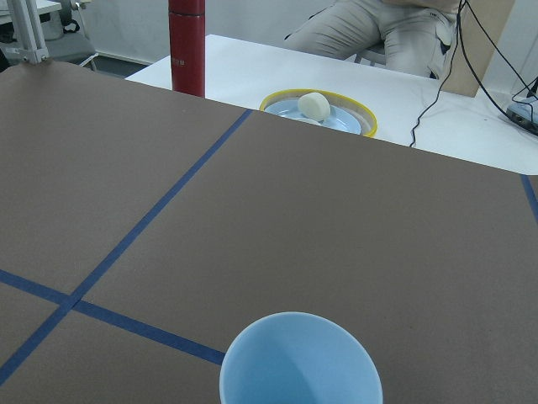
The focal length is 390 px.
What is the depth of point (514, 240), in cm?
41.7
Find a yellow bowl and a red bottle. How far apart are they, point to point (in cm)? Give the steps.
Yellow bowl: pixel (350, 105), depth ≈ 78.2 cm
Red bottle: pixel (186, 13), depth ≈ 66.1 cm
Offset across the image ≈ 32.8 cm
Depth offset = 78.2 − 66.1 = 12.1 cm
Straight-line distance = √(offset across the image² + depth offset²) = √(32.8² + 12.1²) = 35.0 cm
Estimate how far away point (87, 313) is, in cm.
29.9
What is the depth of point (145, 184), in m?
0.435
